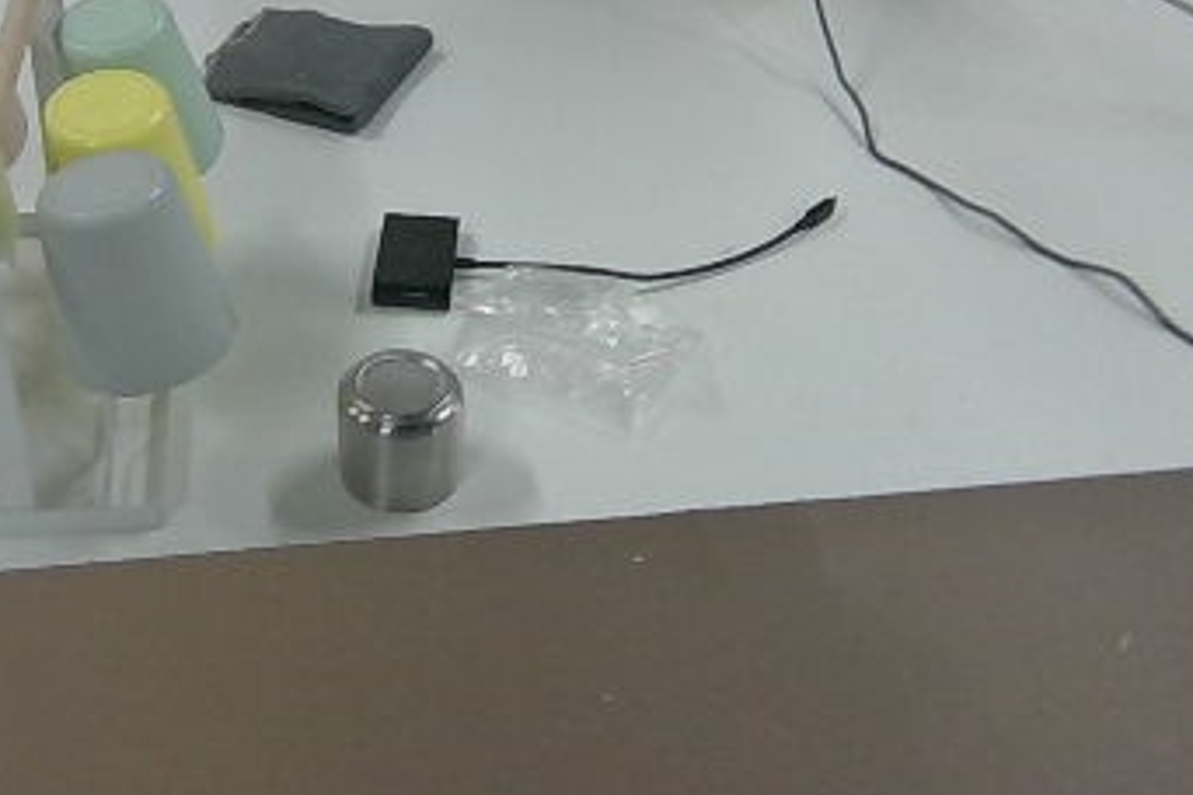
Q: Looking at this photo directly, which side of the picture is the cup on, right or left?
A: left
Q: If the robot kept only the left half of the image, would the cup still be visible?
A: yes
